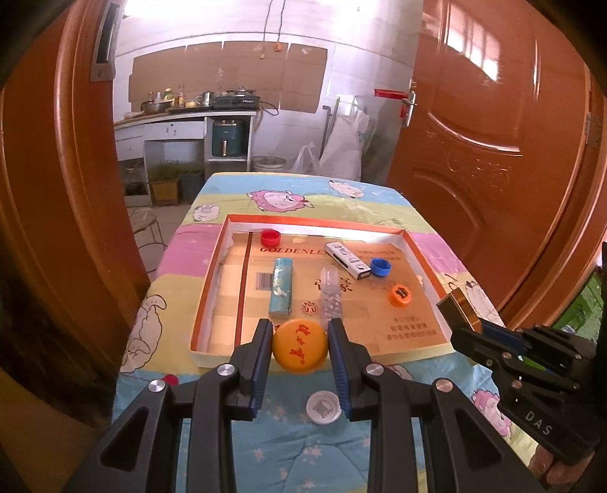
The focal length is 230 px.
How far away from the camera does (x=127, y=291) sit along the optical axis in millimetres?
201

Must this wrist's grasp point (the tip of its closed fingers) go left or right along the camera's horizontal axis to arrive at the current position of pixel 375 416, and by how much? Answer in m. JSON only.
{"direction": "right", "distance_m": 0.025}

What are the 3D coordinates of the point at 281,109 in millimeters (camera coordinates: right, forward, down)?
(-178, 1691, -1349)

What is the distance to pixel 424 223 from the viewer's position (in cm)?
50.6

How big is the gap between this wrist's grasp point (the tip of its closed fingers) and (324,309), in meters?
0.117

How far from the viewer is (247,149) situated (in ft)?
5.127

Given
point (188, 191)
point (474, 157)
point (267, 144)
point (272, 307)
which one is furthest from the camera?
point (267, 144)

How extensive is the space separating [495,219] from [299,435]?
2.380 feet

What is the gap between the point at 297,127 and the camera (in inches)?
70.85

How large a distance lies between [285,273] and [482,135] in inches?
29.90

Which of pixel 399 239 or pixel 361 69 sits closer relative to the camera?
pixel 399 239

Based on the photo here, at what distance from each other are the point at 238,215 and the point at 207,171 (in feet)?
5.030

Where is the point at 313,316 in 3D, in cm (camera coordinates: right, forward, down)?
(1.3, 25.6, 5.7)

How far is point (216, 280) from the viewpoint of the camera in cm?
26.9

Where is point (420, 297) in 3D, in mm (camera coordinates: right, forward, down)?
(169, 299, 46)

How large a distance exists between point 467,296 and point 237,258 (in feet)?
1.235

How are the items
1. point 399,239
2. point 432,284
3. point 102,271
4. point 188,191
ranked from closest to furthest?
point 102,271 < point 432,284 < point 399,239 < point 188,191

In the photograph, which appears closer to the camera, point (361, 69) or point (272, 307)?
point (272, 307)

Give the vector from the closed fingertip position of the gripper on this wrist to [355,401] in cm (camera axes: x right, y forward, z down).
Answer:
(1.8, -6.3, 1.2)

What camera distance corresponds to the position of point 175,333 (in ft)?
0.687

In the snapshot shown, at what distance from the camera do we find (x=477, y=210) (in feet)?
1.865

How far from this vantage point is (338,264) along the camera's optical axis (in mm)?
325

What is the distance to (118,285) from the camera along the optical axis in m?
0.186

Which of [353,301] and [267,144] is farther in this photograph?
[267,144]

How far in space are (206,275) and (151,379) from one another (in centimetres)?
12.6

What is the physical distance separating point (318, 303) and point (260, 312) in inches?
2.70

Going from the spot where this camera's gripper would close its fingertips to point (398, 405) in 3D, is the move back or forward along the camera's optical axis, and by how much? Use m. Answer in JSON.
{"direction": "back", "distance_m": 0.071}
